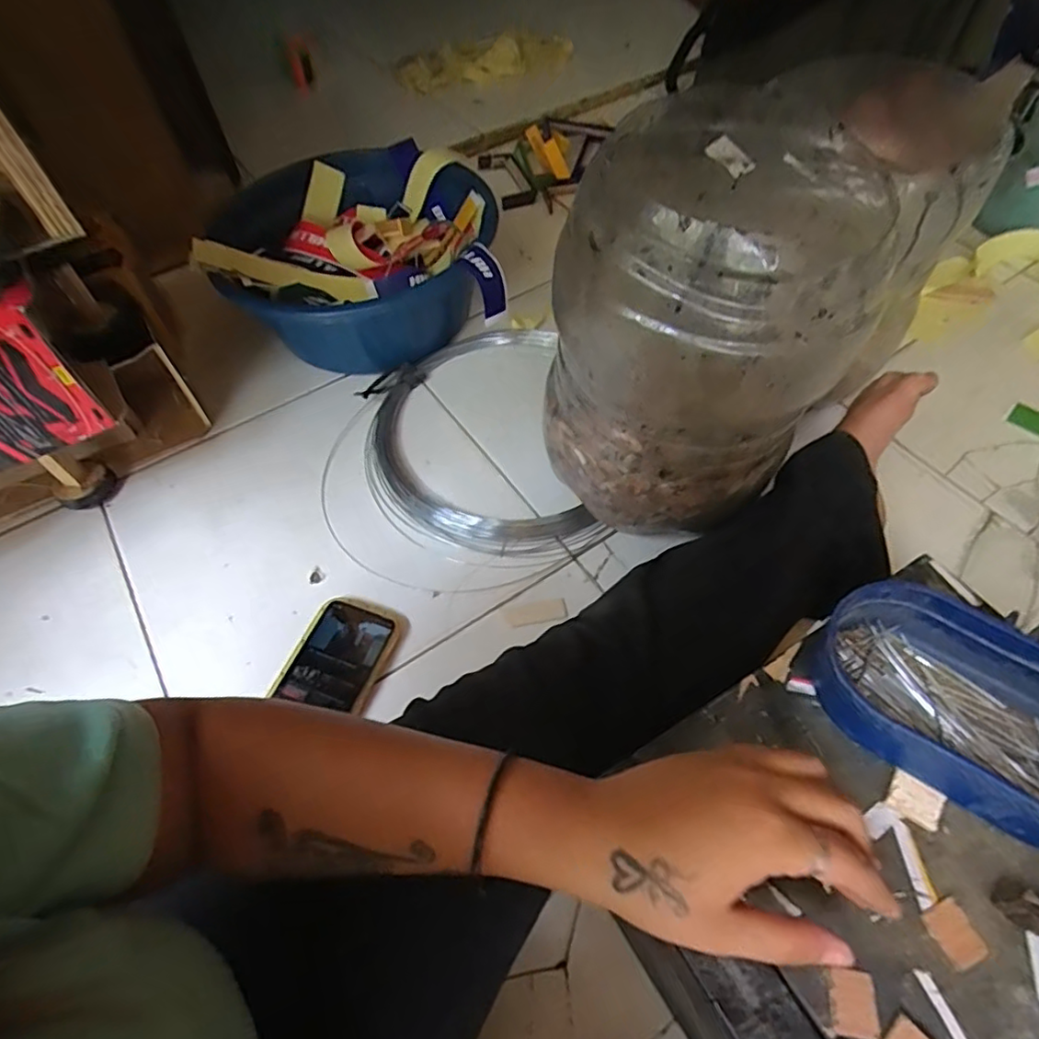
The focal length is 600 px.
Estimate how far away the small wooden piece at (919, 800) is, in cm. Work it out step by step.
Opposite edges: (889, 788), (942, 815)
True size ≈ 3.0 cm
Size in pixels = sqrt((942 - 889)^2 + (815 - 788)^2) = 59 px
Distance = focal length * true size / size in pixels = 600 * 3.0 / 59 = 30.5 cm
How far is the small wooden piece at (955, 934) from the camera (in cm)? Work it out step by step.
Opposite edges: (934, 904), (975, 965)
True size ≈ 3.3 cm
Size in pixels = sqrt((975 - 934)^2 + (965 - 904)^2) = 73 px
Distance = focal length * true size / size in pixels = 600 * 3.3 / 73 = 27.1 cm
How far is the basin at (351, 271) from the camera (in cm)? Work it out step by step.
Opposite edges: (192, 259), (495, 259)
True size ≈ 40.5 cm
Size in pixels = 495 - 192 = 303 px
Distance = focal length * true size / size in pixels = 600 * 40.5 / 303 = 80.2 cm
